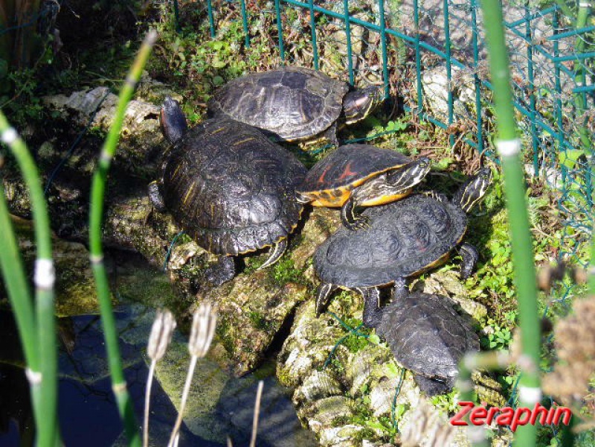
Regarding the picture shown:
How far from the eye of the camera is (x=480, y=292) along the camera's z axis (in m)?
4.02

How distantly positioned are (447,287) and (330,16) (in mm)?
2804

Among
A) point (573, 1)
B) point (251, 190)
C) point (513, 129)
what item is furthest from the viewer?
point (251, 190)

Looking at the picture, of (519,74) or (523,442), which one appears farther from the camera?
(519,74)

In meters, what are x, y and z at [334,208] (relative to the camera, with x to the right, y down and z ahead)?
(0.24, -0.09, 4.70)

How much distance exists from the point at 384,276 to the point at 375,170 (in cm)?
66

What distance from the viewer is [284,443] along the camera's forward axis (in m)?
3.66

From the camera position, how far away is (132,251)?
17.0 ft

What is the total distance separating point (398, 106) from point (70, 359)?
2954mm

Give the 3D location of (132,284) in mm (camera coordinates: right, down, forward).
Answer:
(-1120, 410, 4926)

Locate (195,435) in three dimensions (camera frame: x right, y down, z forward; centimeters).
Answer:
(-52, 109, 376)

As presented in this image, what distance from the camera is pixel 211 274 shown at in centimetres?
453

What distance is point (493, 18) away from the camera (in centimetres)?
84

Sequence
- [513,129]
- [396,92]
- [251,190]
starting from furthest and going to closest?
[396,92], [251,190], [513,129]

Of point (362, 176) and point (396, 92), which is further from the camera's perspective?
point (396, 92)

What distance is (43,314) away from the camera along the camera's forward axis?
0.97 meters

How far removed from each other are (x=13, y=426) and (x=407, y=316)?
7.13ft

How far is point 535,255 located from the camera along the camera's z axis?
4.22 metres

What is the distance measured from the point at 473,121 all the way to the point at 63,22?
3.65 meters

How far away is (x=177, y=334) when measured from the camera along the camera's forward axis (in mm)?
4574

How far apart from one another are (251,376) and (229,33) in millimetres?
3200

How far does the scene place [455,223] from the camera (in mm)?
4098

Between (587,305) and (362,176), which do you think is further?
(362,176)
